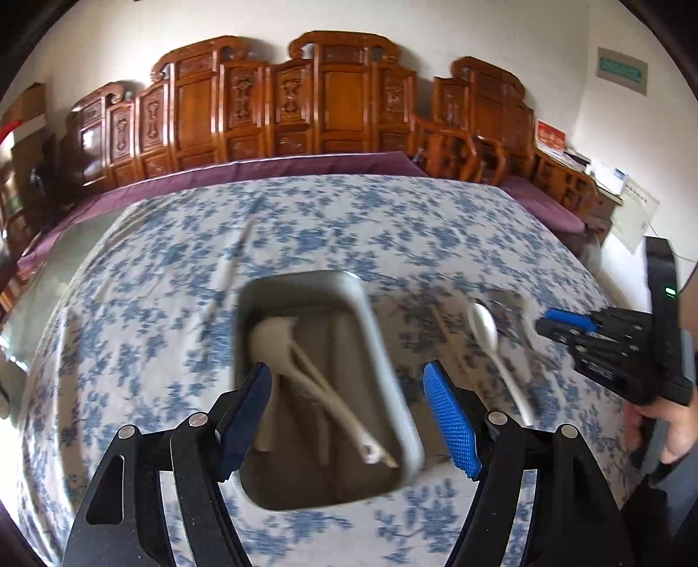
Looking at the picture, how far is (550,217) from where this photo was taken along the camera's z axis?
825 millimetres

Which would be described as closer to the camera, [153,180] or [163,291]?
[163,291]

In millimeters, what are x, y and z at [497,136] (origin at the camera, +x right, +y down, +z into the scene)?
(836, -897, 1134)

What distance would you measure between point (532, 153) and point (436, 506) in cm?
175.8

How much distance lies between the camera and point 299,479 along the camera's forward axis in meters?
0.18

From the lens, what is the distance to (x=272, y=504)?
157 millimetres

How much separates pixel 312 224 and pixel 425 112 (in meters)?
1.14

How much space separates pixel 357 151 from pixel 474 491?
128.6 centimetres

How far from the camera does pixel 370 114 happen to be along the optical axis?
1.03 meters

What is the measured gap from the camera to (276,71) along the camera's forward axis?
857mm

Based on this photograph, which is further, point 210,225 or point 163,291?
point 210,225

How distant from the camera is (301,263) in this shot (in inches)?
14.15

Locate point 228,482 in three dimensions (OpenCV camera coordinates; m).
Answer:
(-0.098, 0.152, 0.165)

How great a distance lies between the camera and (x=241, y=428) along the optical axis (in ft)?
0.26

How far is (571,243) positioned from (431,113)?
0.94 metres

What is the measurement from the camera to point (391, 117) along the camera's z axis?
105.5 centimetres

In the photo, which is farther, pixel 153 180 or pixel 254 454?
pixel 153 180
